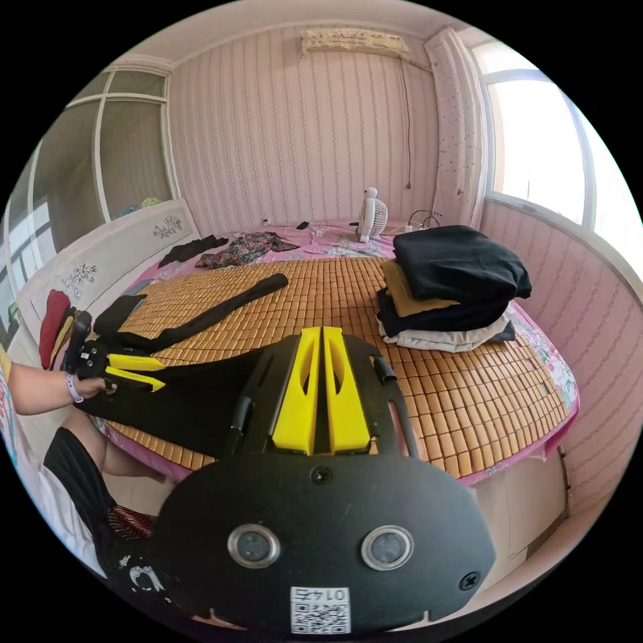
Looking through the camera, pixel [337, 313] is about 47.3 cm away.
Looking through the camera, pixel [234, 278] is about 70.3 cm away.
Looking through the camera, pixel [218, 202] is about 143.7 cm away.
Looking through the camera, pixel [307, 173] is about 132.9 cm away.
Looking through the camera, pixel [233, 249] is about 82.7 cm away.
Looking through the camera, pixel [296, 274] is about 66.7 cm away.
